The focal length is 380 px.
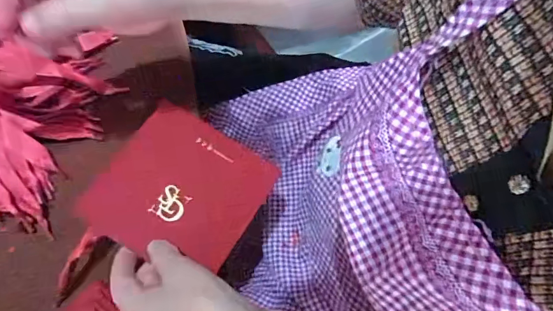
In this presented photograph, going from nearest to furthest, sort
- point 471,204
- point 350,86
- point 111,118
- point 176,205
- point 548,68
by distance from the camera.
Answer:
point 548,68, point 471,204, point 176,205, point 111,118, point 350,86

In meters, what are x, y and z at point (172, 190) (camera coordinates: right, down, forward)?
(-0.096, 0.033, 0.356)

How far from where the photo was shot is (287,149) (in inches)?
17.37

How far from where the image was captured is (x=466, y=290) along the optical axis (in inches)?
7.46

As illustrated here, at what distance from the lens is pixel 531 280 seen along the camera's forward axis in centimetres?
17.1

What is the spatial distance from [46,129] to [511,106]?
1.281 ft

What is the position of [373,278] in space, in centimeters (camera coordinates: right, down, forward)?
(5.9, 7.5, 23.4)

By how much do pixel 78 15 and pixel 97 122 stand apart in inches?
5.73

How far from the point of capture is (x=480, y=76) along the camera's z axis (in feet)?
0.68

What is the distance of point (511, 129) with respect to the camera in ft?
0.61

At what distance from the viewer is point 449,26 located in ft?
0.69

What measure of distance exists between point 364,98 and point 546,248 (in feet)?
0.49

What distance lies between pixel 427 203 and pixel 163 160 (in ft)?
0.79

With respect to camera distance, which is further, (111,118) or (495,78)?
(111,118)

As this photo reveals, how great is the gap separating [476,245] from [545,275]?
0.106ft

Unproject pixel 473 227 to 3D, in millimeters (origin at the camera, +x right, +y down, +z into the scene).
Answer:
(103, 38, 201)

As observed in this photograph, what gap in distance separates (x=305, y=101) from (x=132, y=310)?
282 mm

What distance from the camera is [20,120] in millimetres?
366

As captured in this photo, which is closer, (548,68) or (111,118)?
(548,68)

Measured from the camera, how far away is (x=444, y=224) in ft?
0.70

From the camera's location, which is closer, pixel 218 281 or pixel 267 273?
pixel 218 281

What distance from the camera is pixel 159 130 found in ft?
1.24

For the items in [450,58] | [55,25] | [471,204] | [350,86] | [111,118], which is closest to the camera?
[471,204]
